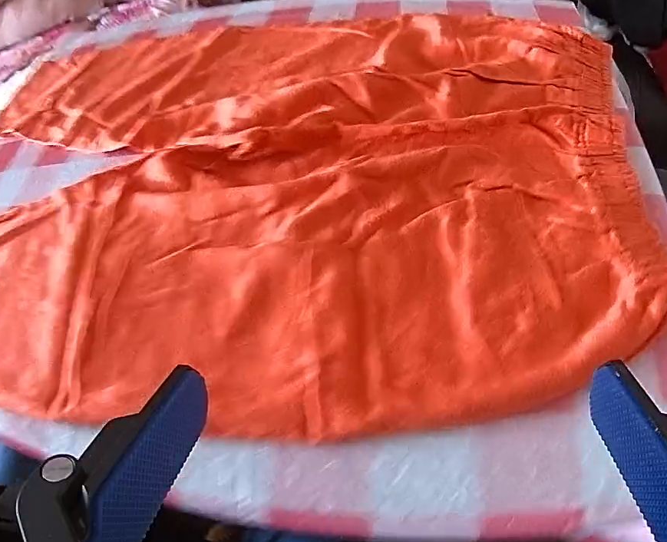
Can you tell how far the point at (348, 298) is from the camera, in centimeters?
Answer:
29.3 cm
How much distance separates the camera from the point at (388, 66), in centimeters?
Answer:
40.9 cm
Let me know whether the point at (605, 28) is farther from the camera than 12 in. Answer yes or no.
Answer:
yes
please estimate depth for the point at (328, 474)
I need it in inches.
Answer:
9.5 in
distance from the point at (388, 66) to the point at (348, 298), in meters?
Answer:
0.241 m
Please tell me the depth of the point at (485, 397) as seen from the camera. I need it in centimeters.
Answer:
24.0 cm
